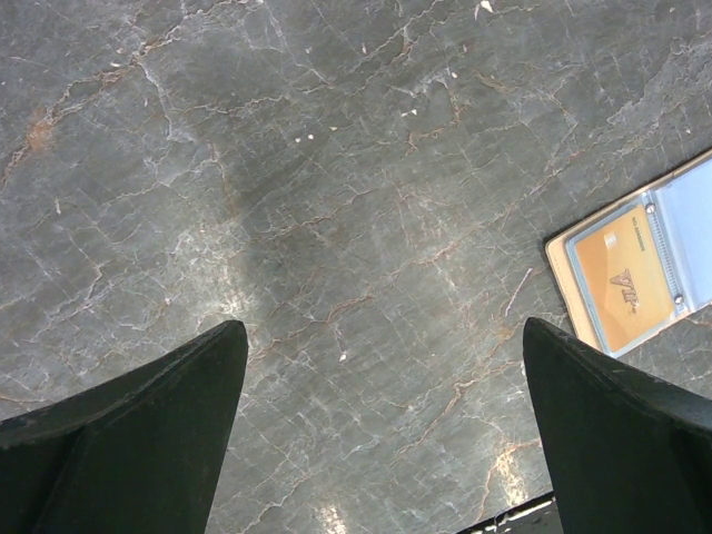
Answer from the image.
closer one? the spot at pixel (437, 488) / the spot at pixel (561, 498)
the spot at pixel (561, 498)

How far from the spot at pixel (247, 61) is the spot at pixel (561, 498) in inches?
9.6 inches

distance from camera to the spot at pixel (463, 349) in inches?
12.2 inches

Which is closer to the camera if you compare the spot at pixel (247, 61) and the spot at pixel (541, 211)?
the spot at pixel (247, 61)

